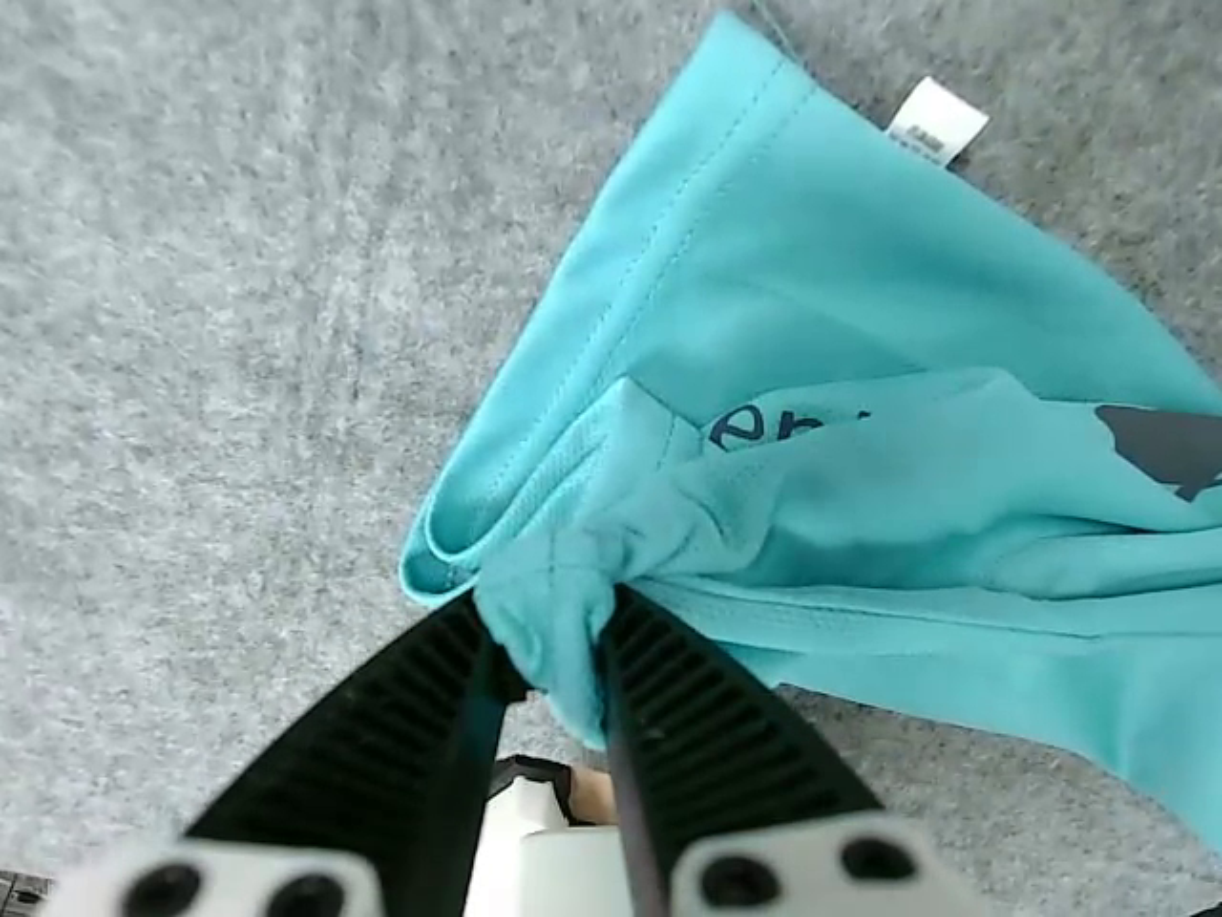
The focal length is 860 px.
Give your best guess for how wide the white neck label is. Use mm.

13

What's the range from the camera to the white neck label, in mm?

144

